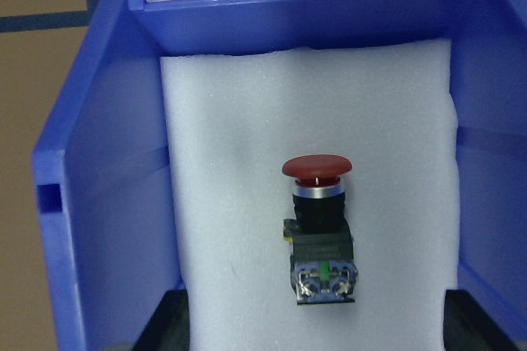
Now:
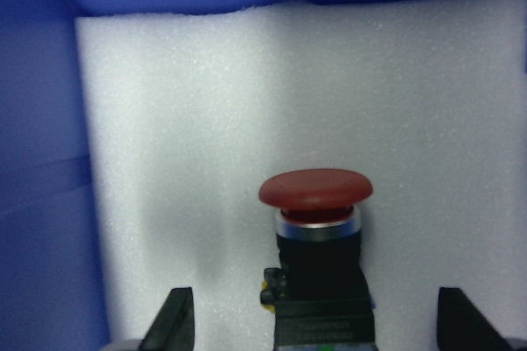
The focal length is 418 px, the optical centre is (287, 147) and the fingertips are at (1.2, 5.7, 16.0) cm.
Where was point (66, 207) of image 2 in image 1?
[154, 181]
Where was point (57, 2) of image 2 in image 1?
[150, 48]
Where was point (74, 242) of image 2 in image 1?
[161, 203]
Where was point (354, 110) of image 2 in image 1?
[340, 117]
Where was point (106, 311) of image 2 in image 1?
[178, 252]
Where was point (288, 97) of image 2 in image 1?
[298, 109]
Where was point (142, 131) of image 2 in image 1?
[203, 130]
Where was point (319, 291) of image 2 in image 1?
[319, 229]
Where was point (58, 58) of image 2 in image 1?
[150, 83]
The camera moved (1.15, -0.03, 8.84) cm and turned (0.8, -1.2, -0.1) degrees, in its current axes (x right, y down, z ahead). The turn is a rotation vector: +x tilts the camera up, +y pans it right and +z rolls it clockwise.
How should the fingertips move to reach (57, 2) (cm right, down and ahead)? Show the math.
Same point in image 1: (150, 48)
Lens distortion: small
Without the rotation = (150, 48) rotated by (-0.8, 1.2, 0.1) degrees = (160, 55)
Disparity in x = 160 − 57 = 103 px
Pixels from centre = 160 − 287 = -127 px
Depth = (focal length × move right − pixels from centre × move ahead) ÷ disparity = (418 × 1.15 − (-127) × 8.84) ÷ 103 = (480.7 − (-1122.68)) ÷ 103 = 1603.38 ÷ 103 = 15.6 cm
Right of the camera = (x − centre x) × depth ÷ focal length = (57 − 287) × 15.6 ÷ 418 = -8.6 cm
Down from the camera = (y − centre y) × depth ÷ focal length = (2 − 147) × 15.6 ÷ 418 = -5.4 cm
Offset = (right, down, depth) − fingertips = (-8.6, -5.4, 15.6) − (1.2, 5.7, 16.0) = (-9.8, -11.1, -0.4) cm
Would closing now pinch that exact spot? no
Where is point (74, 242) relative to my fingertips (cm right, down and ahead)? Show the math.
Same point in image 1: (161, 203)
Lens distortion: small
Without the rotation = (161, 203) rotated by (-0.8, 1.2, 0.1) degrees = (170, 208)
Disparity in x = 170 − 74 = 96 px
Pixels from centre = 170 − 287 = -117 px
Depth = (focal length × move right − pixels from centre × move ahead) ÷ disparity = (418 × 1.15 − (-117) × 8.84) ÷ 96 = (480.7 − (-1034.28)) ÷ 96 = 1514.98 ÷ 96 = 15.8 cm
Right of the camera = (x − centre x) × depth ÷ focal length = (74 − 287) × 15.8 ÷ 418 = -8.1 cm
Down from the camera = (y − centre y) × depth ÷ focal length = (242 − 147) × 15.8 ÷ 418 = 3.6 cm
Offset = (right, down, depth) − fingertips = (-8.1, 3.6, 15.8) − (1.2, 5.7, 16.0) = (-9.3, -2.1, -0.2) cm
Would closing now pinch that exact spot? no
